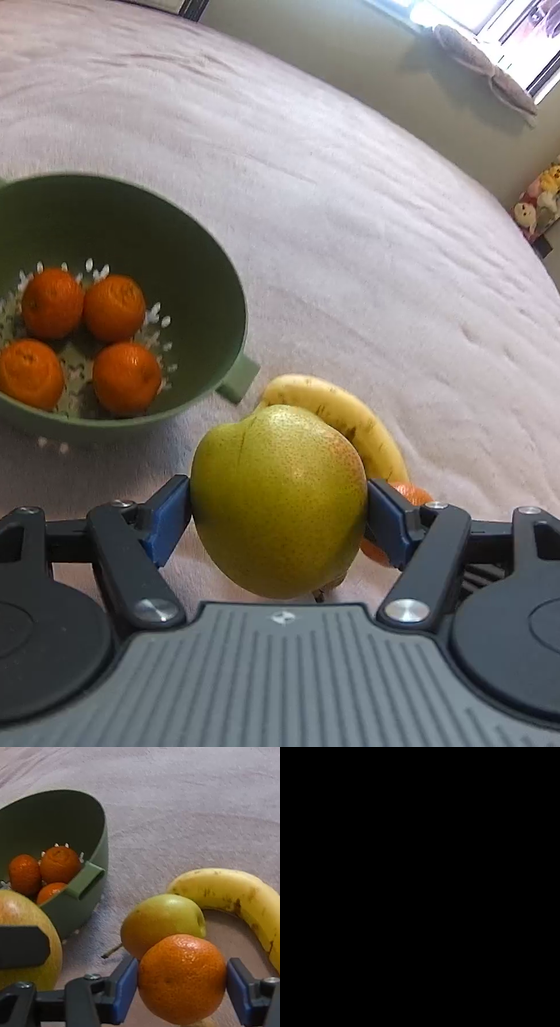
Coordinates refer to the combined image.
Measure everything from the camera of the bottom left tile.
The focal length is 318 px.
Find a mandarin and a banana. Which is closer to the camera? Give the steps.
Mandarin: at (181, 979), depth: about 12.4 cm
Banana: at (254, 914), depth: about 25.3 cm
Depths: 12.4 < 25.3
Closer: mandarin
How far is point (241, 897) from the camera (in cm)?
26.3
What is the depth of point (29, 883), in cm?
32.3
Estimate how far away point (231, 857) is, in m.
0.332
